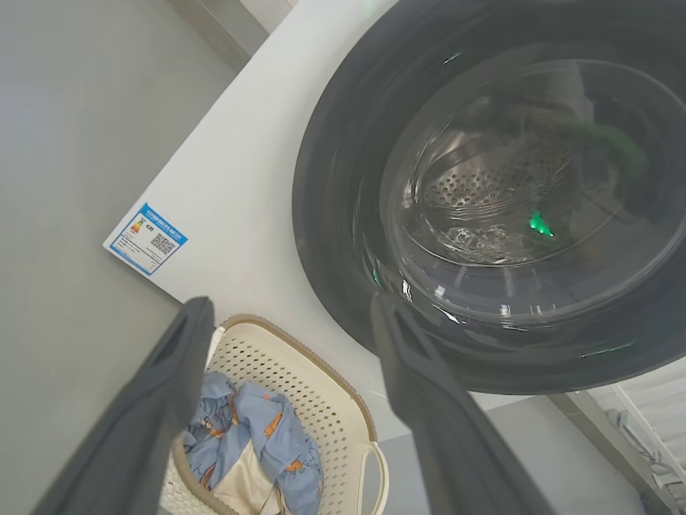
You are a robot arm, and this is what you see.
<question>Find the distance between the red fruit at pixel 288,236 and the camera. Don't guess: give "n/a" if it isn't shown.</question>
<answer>n/a</answer>
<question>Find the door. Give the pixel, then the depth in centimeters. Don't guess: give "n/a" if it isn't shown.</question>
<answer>344,196, 39.6 cm</answer>
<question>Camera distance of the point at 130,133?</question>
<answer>64.8 cm.</answer>
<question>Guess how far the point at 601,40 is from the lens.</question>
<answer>32.0 cm.</answer>
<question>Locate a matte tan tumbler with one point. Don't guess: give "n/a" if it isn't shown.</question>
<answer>n/a</answer>
